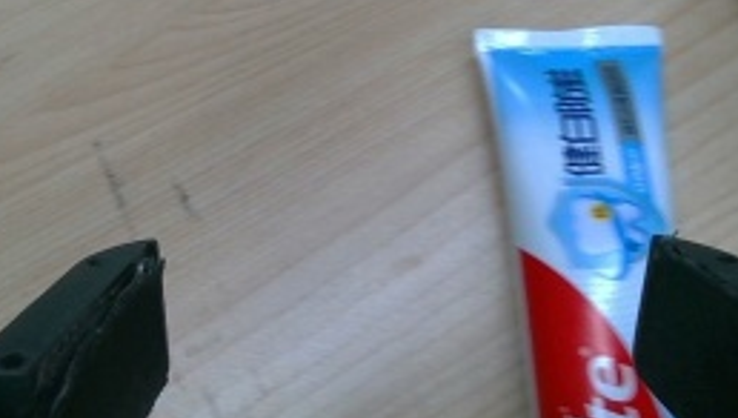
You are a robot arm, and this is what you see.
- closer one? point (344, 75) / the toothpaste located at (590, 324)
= toothpaste located at (590, 324)
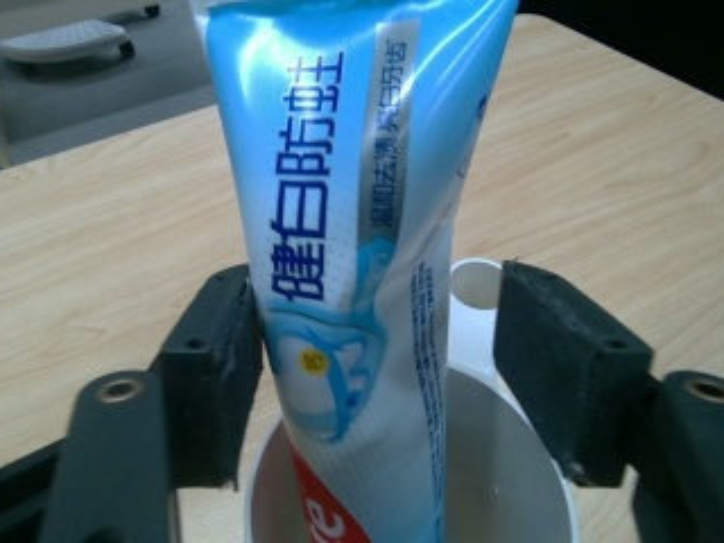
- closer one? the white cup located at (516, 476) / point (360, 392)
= point (360, 392)
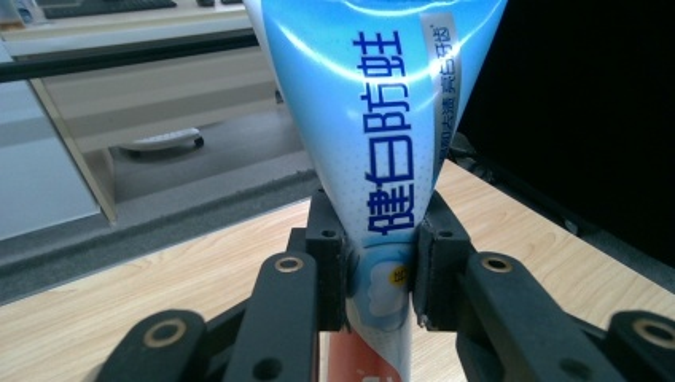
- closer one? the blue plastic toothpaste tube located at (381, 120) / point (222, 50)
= blue plastic toothpaste tube located at (381, 120)
